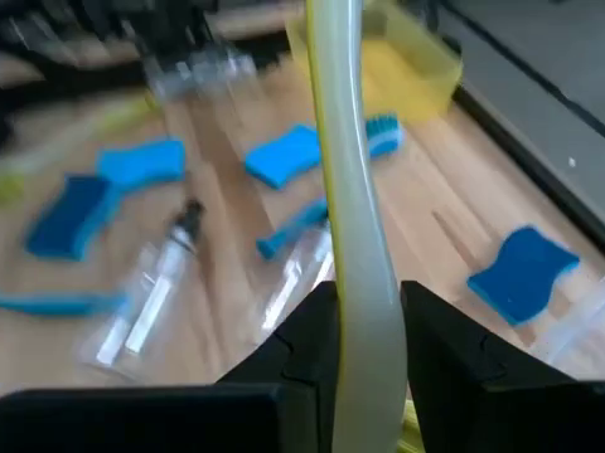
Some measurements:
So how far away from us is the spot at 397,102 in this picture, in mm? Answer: 535 mm.
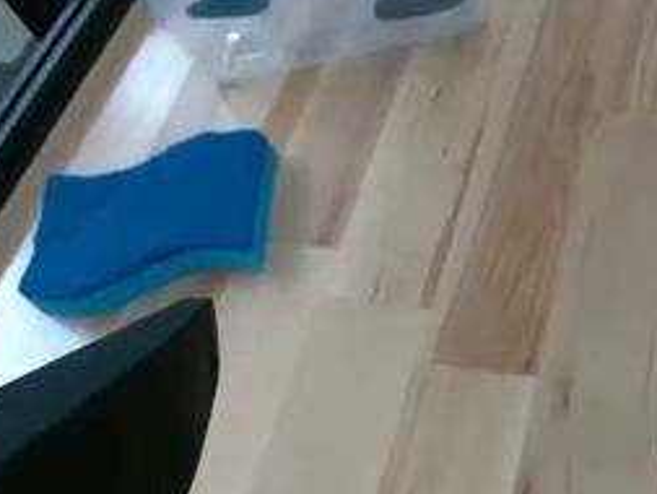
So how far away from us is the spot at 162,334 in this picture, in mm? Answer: 97 mm.
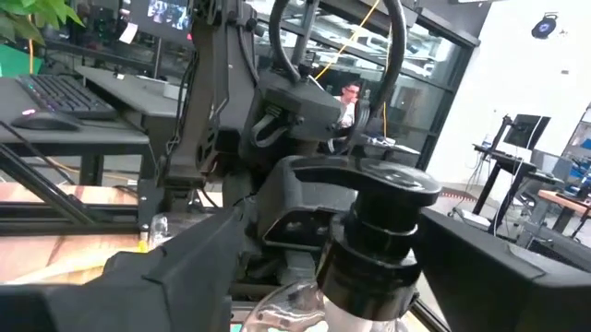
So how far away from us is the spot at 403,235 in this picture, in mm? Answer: 94 mm.
